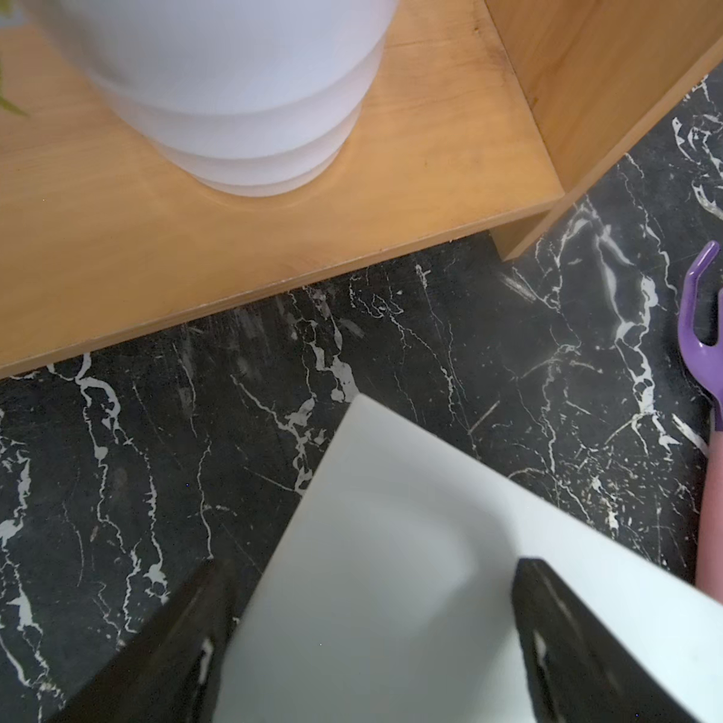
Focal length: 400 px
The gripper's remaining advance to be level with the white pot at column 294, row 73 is 6.7 cm.
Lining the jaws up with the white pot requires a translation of 2.2 cm left and 10.2 cm up.
